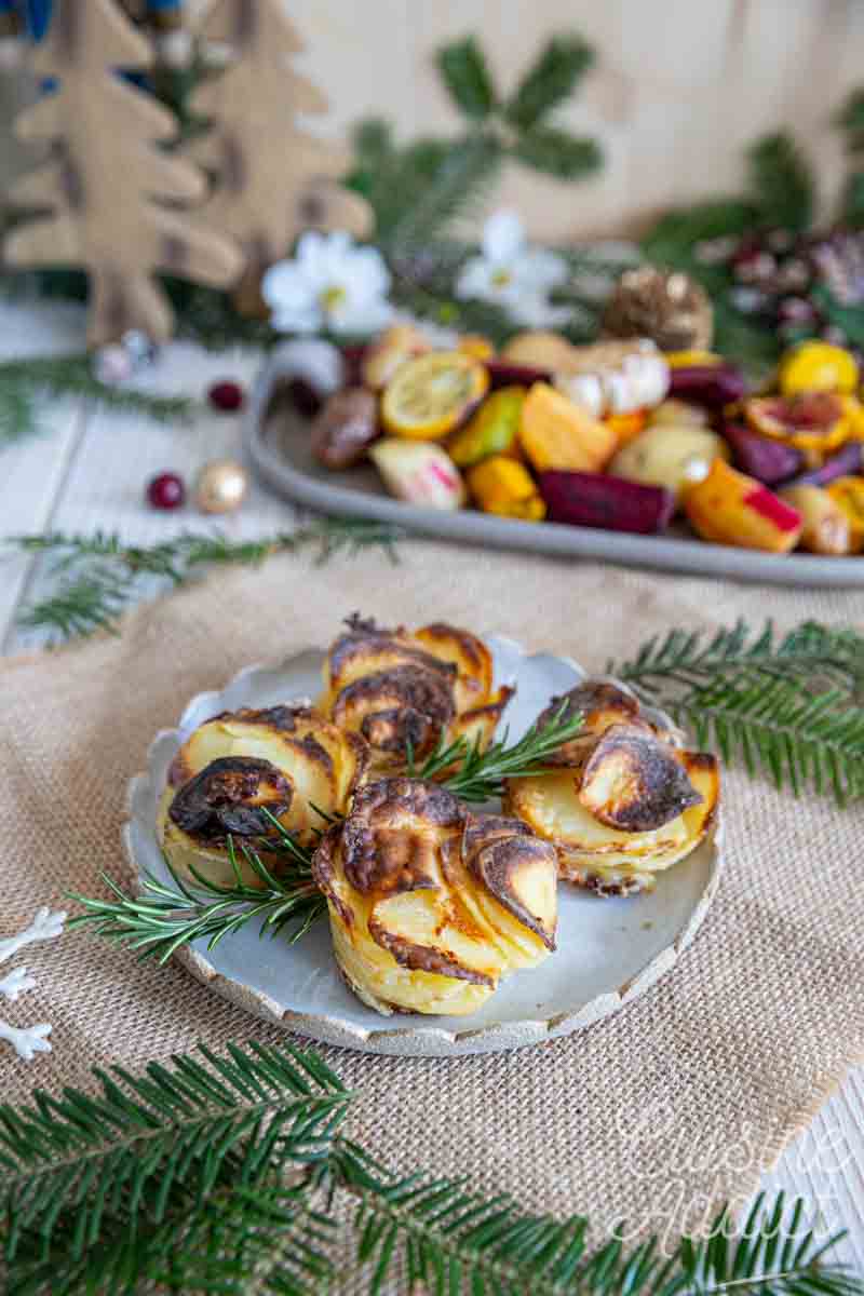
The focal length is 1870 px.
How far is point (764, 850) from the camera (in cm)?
66.2
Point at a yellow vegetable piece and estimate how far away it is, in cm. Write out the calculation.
Pixel: (741, 512)
Opposite edges: (688, 488), (799, 536)
Span in pixels = sqrt((799 - 688)^2 + (536 - 488)^2) = 121 px
Real span ≈ 5.0 cm
Distance from the camera = focal length * real span / span in pixels = 1870 * 5.0 / 121 = 77.3 cm
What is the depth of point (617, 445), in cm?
81.7
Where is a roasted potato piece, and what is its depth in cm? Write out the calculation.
Pixel: (432, 900)
Opposite edges: (323, 840), (543, 957)
Span in pixels = sqrt((543 - 323)^2 + (957 - 840)^2) = 249 px
Real span ≈ 7.5 cm
Distance from the camera = focal length * real span / span in pixels = 1870 * 7.5 / 249 = 56.3 cm
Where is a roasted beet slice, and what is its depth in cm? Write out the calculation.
Pixel: (606, 501)
Opposite edges: (540, 491), (673, 512)
Span in pixels = sqrt((673 - 540)^2 + (512 - 491)^2) = 135 px
Real span ≈ 5.7 cm
Distance from the camera = focal length * real span / span in pixels = 1870 * 5.7 / 135 = 79.0 cm
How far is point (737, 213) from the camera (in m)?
1.078
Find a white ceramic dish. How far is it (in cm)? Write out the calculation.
Pixel: (522, 1000)
Opposite edges: (123, 835), (673, 959)
Span in pixels = sqrt((673 - 123)^2 + (959 - 835)^2) = 564 px
Real span ≈ 17.9 cm
Distance from the camera = focal length * real span / span in pixels = 1870 * 17.9 / 564 = 59.3 cm
